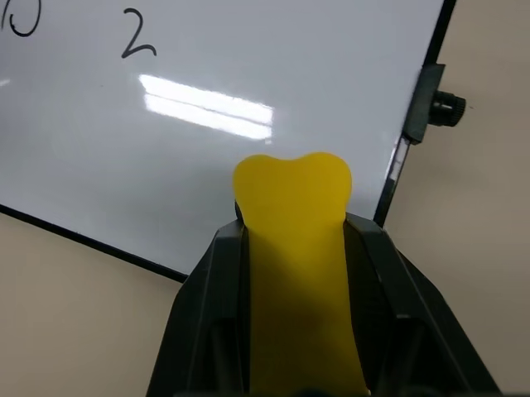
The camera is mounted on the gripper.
The small black knob @ <448, 107> measures 0.014 m across.
Comparing how far the yellow eraser and the small black knob @ <448, 107> are from the camera, the farther is the small black knob.
